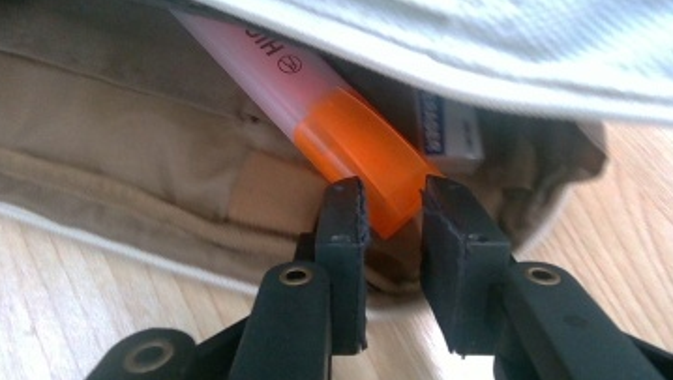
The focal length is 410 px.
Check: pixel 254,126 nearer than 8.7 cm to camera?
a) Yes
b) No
b
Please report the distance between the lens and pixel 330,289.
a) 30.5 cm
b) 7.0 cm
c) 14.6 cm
b
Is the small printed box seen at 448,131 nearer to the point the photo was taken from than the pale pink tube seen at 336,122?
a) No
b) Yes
a
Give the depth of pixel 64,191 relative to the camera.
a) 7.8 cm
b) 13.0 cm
b
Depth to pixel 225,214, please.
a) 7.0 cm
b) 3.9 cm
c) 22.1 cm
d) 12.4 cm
d
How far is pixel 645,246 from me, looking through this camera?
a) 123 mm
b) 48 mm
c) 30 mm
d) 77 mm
a
